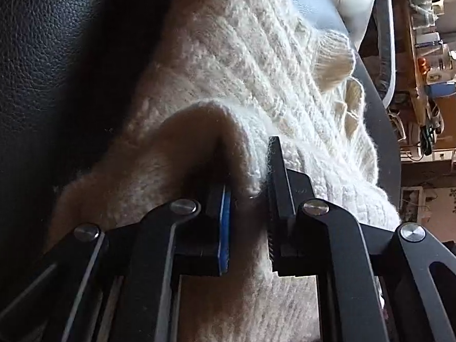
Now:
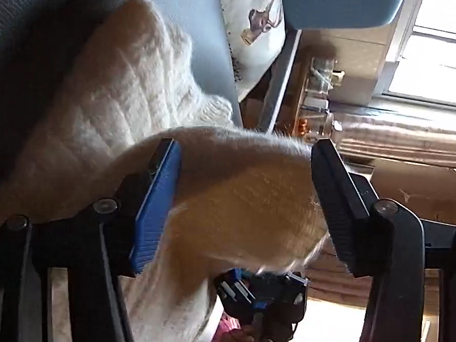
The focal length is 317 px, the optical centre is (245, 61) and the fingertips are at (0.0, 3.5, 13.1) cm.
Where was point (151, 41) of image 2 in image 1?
out of view
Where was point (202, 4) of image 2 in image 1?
out of view
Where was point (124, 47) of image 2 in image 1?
out of view
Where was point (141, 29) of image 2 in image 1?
out of view
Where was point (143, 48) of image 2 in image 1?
out of view
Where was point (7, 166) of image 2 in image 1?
[122, 112]
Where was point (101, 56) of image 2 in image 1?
out of view
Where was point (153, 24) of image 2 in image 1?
out of view
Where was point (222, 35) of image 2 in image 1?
out of view
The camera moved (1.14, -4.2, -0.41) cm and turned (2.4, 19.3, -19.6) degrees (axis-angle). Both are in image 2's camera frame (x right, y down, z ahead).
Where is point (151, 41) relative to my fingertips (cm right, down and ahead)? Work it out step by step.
In image 1: out of view, so can't triangulate
Estimated depth ~ 16.7 cm
Right of the camera ~ -5.1 cm
Down from the camera ~ -1.1 cm
From the fingertips = (right, down, depth) - fingertips = (-5.1, -1.1, 16.7) - (0.0, 3.5, 13.1) = (-5.1, -4.6, 3.6) cm
Between the fingers? no
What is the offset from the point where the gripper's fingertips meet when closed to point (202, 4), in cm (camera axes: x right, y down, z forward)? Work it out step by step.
In image 1: out of view, so can't triangulate
Estimated depth ~ 31.0 cm
Right of the camera ~ -4.3 cm
Down from the camera ~ -5.7 cm
From the fingertips = (right, down, depth) - fingertips = (-4.3, -5.7, 31.0) - (0.0, 3.5, 13.1) = (-4.3, -9.2, 17.9) cm
Between the fingers? no
